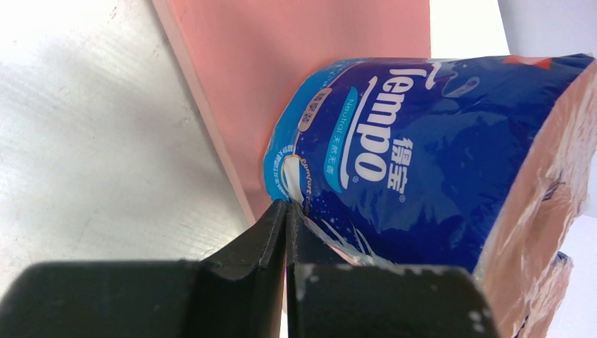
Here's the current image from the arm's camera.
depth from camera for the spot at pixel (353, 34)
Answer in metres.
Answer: 0.181
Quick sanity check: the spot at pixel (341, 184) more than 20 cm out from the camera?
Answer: No.
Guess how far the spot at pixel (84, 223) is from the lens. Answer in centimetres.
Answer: 14.5
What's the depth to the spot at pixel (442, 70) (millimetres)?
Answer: 114
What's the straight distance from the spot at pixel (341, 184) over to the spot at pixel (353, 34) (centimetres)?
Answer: 10.8
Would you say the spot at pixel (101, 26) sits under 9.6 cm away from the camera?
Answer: No.
